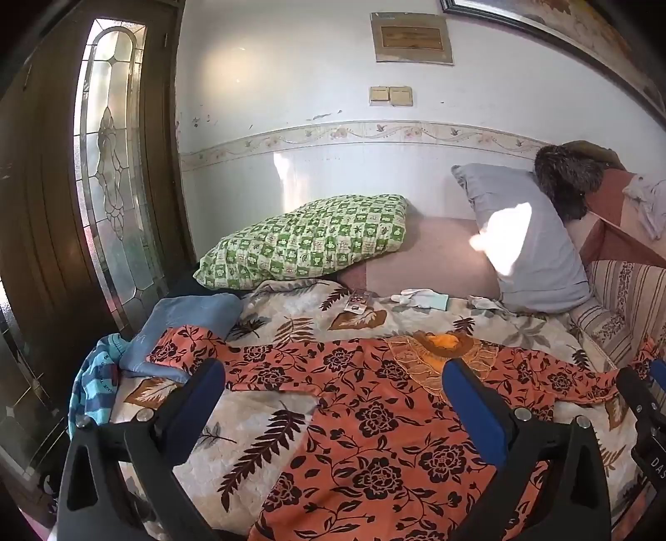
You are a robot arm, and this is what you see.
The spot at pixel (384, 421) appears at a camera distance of 0.375 meters.
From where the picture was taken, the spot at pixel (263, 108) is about 0.922 meters away.
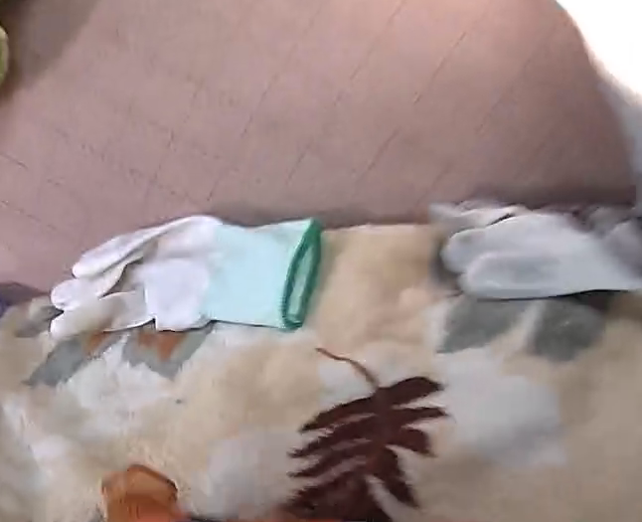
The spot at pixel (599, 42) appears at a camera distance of 0.226 meters.
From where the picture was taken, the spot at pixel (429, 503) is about 0.209 meters away.
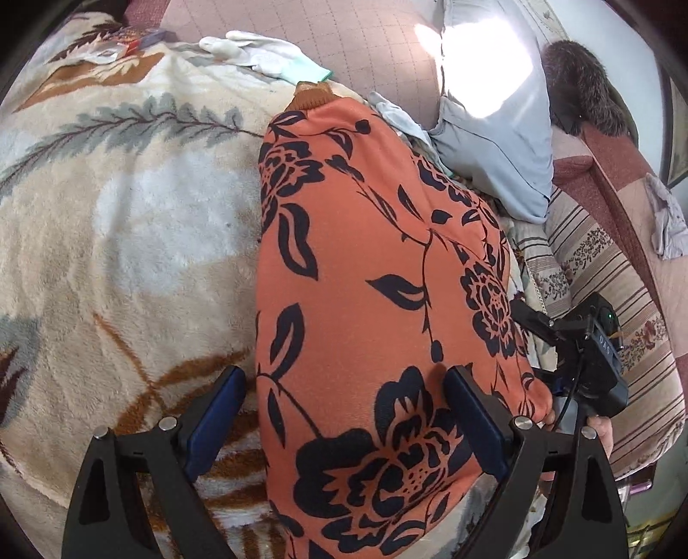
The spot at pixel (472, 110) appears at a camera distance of 0.252 meters.
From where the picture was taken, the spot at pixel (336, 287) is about 0.095 meters away.
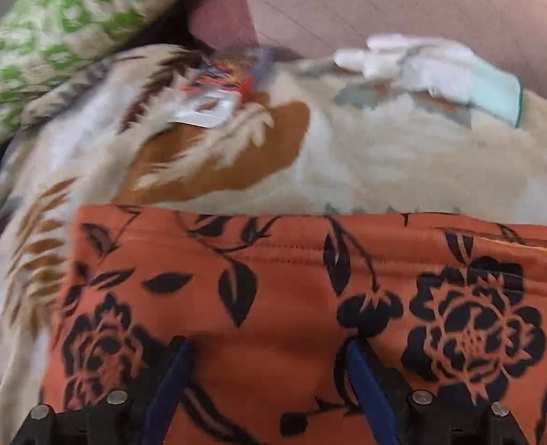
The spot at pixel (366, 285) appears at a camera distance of 0.098 meters.
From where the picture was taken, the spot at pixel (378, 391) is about 0.068 meters away.
